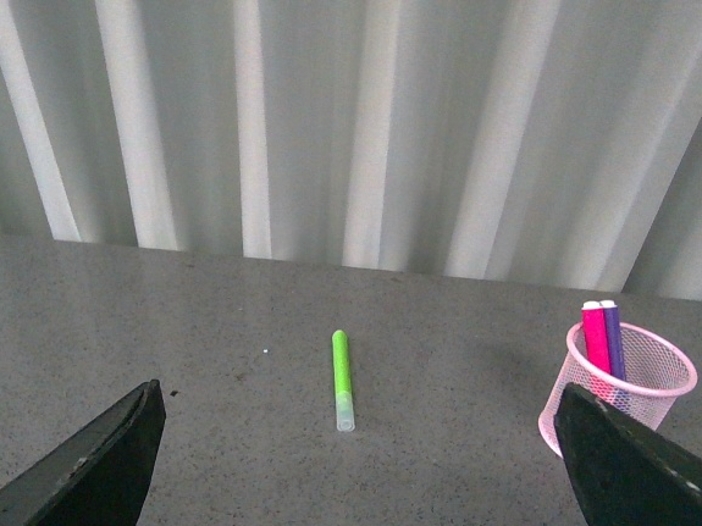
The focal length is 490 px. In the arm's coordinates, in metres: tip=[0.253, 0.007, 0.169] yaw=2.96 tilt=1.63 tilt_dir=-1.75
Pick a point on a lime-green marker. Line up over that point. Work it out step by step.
Lime-green marker: at (344, 411)
Where the gripper would land: below the picture
Gap right in the picture ≈ 0.028 m
Gap up in the picture ≈ 0.265 m
Picture right, in the arm's axes = (cos(yaw), sin(yaw)) = (cos(2.96), sin(2.96)) = (-0.984, 0.181)
Picture up, in the arm's axes = (-sin(yaw), cos(yaw)) = (-0.181, -0.984)
Move = gap right × picture right + gap up × picture up = 0.028 × (-0.984, 0.181) + 0.265 × (-0.181, -0.984) = (-0.076, -0.256) m
Goal = tip + move = (0.253, 0.007) + (-0.076, -0.256) = (0.177, -0.249) m
Length of the move = √((-0.076)² + (-0.256)²) = 0.267 m
Lined up to begin with (within 0.02 m)? 0.267 ≥ 0.02, so no
